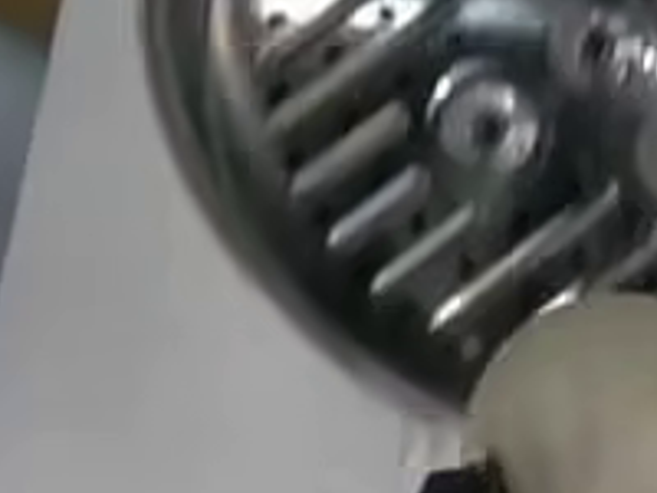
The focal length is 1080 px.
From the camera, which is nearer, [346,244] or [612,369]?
[612,369]

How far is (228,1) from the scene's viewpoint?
396 mm

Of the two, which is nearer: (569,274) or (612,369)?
(612,369)

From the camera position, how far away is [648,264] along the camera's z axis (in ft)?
1.244

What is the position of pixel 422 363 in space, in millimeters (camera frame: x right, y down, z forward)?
(33, 40, 377)

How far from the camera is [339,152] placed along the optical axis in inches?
15.61

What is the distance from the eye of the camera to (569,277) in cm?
38.1

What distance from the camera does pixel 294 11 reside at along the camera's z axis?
0.407 metres

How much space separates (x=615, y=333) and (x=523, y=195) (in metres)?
0.166

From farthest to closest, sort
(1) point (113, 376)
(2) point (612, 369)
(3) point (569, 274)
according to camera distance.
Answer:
1. (1) point (113, 376)
2. (3) point (569, 274)
3. (2) point (612, 369)

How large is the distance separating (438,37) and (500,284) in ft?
0.312

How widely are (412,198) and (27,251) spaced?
0.774ft

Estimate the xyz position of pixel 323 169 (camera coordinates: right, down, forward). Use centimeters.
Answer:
(0.0, -2.8, 39.6)

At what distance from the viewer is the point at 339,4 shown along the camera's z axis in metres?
0.407

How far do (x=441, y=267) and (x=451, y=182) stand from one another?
3.1 centimetres

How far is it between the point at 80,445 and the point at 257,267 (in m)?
0.243

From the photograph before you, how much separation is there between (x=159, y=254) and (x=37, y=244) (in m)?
0.057

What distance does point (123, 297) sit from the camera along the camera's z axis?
1.790 feet

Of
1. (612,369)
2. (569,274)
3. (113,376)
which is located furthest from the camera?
(113,376)

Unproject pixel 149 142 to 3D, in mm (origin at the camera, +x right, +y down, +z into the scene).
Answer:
(-84, -51, 562)

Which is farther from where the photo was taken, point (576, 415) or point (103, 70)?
point (103, 70)

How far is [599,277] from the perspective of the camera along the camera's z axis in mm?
380

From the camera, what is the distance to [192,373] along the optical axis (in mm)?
534
